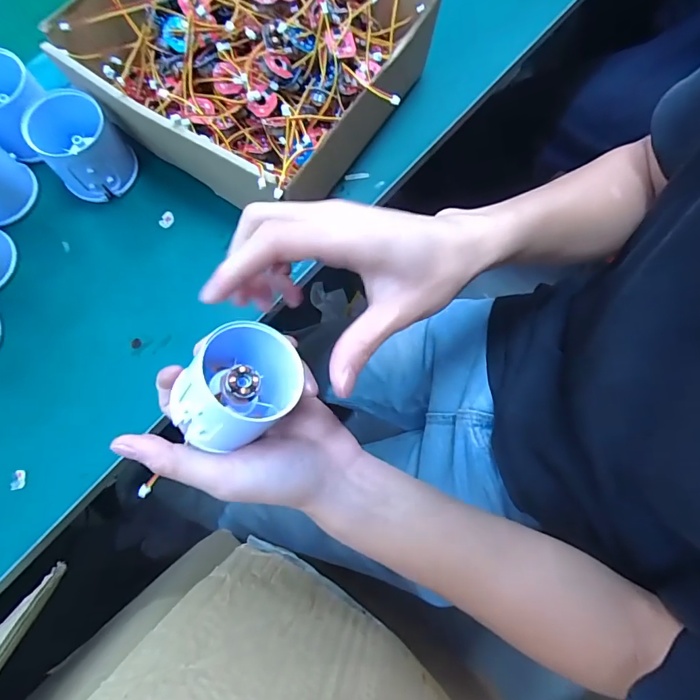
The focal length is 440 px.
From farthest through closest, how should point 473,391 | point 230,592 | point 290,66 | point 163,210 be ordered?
1. point 473,391
2. point 163,210
3. point 290,66
4. point 230,592

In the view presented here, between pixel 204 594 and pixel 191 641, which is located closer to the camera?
pixel 191 641

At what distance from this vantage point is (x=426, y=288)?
0.760 feet

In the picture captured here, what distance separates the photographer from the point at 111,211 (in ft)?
1.09

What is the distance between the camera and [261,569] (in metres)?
0.29

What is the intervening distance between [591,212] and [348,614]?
324mm

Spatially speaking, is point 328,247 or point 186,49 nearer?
point 328,247

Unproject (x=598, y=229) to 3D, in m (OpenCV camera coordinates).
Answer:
(0.183, -0.089, 0.325)

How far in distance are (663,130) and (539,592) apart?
320 mm

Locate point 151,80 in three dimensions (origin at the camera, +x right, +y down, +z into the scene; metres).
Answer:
(-0.144, -0.195, 0.320)

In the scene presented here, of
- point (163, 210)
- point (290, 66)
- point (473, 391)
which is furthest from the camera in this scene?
point (473, 391)

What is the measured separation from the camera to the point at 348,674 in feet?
0.82

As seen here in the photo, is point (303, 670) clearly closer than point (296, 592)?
Yes

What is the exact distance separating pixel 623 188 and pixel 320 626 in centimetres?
36.1

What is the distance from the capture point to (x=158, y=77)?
0.33m

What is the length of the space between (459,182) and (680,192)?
1.627ft

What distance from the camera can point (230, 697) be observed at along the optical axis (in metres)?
0.20

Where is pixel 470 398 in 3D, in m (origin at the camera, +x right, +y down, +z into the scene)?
(0.124, 0.049, 0.453)

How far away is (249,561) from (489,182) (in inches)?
26.66

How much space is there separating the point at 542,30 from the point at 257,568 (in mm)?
492

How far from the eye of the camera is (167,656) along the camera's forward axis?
21.0 centimetres

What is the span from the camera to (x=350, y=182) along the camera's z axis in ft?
1.14

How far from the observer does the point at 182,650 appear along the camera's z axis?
216mm
